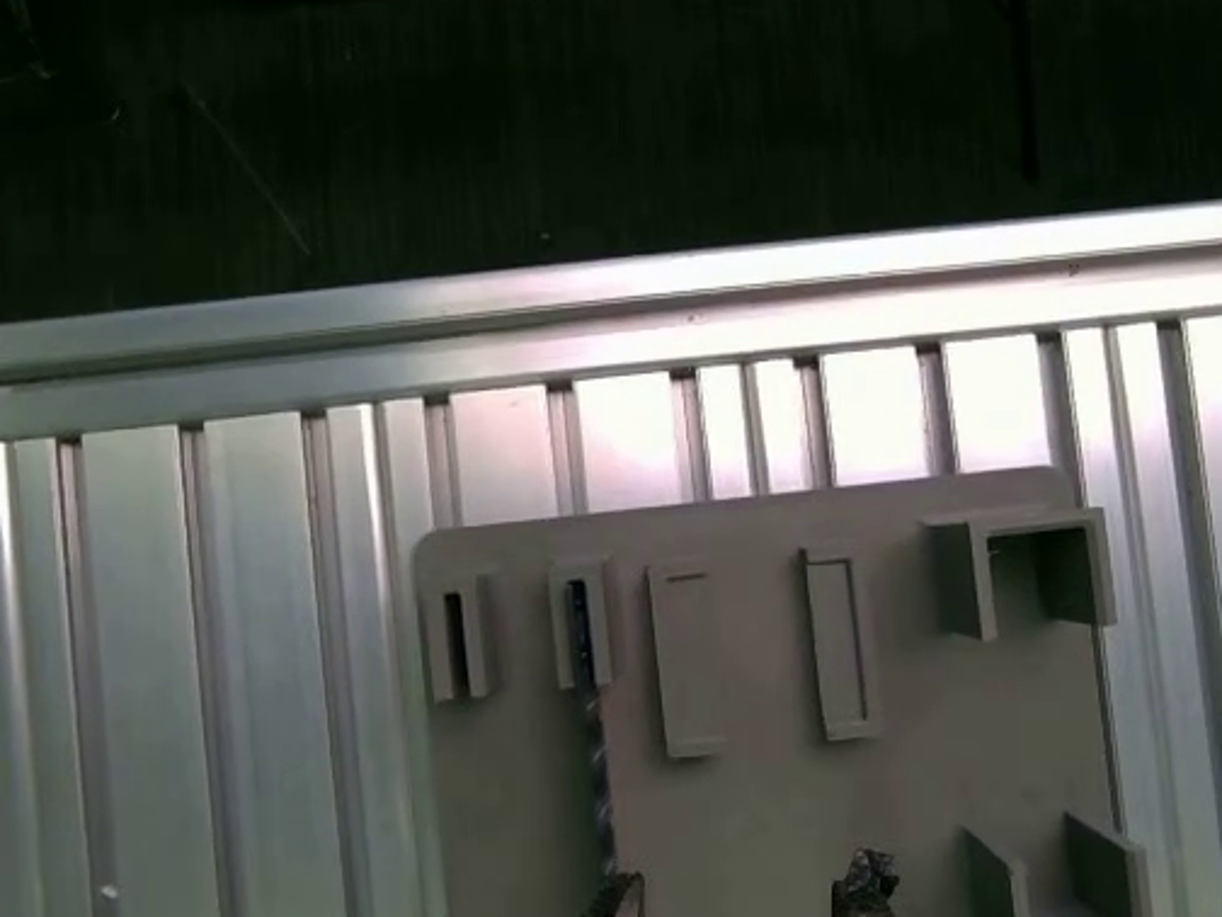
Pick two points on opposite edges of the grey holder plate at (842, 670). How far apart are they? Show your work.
Physical size ≈ 20.7 cm
Opposite edges: (442, 819), (1103, 748)
Size in pixels = sqrt((1103 - 442)^2 + (819 - 748)^2) = 665 px
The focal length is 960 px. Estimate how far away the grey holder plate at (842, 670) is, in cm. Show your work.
Depth = focal length * physical size / size in pixels = 960 * 20.7 / 665 = 29.9 cm
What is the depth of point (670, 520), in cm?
29.8
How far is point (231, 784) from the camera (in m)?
0.301
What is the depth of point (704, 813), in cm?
29.6
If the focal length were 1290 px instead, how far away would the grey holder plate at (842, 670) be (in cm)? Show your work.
Depth = focal length * physical size / size in pixels = 1290 * 20.7 / 665 = 40.2 cm
